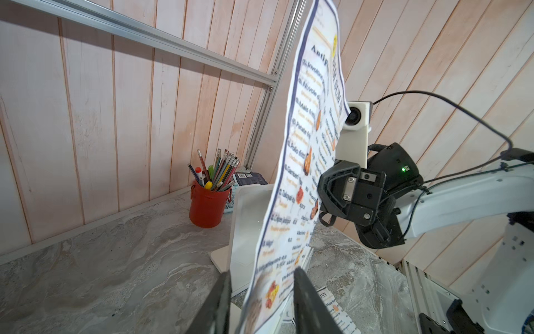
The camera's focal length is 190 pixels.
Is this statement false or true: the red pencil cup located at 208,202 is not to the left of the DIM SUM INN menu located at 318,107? False.
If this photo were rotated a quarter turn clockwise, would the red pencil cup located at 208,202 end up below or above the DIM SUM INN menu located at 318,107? Above.
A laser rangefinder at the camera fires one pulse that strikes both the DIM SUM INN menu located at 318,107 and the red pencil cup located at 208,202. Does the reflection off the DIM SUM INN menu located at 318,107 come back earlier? Yes.
